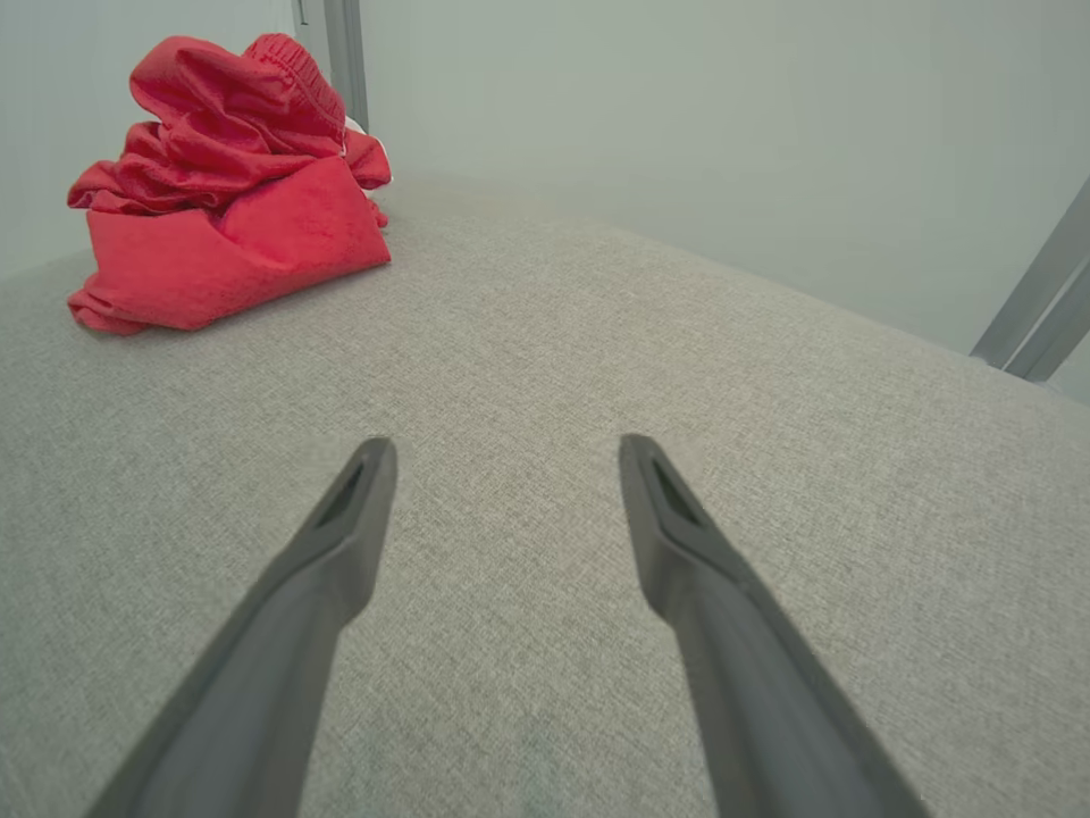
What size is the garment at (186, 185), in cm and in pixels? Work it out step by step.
Real size ≈ 19.5 cm
Edge pixels: (71, 189), (390, 178)
Apparent size = √((390 - 71)² + (189 - 178)²) = 319 px
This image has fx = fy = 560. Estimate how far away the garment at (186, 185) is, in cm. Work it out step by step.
Distance from the camera = focal length · real size / apparent size = 560 · 19.5 / 319 = 34.2 cm
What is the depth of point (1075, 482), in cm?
24.7
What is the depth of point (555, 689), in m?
0.174
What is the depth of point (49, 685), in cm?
18.9
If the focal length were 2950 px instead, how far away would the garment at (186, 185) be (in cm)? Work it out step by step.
Distance from the camera = focal length · real size / apparent size = 2950 · 19.5 / 319 = 180.3 cm
